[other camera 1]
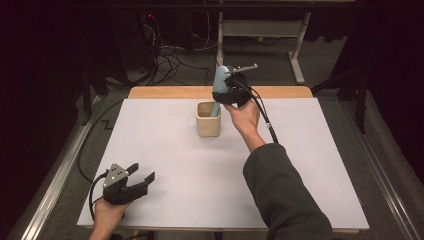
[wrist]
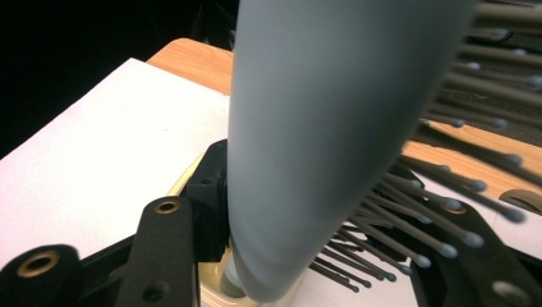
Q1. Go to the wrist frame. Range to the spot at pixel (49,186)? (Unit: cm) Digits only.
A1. 31.9

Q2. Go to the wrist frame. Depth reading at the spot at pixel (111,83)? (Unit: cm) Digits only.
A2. 41.7

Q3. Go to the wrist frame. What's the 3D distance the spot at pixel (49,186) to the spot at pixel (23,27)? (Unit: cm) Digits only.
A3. 65.6

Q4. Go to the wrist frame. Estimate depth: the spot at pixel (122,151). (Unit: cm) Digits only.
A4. 33.6

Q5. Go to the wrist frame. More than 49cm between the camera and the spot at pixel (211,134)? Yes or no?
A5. No

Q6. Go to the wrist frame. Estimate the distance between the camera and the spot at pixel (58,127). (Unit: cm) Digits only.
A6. 37.5

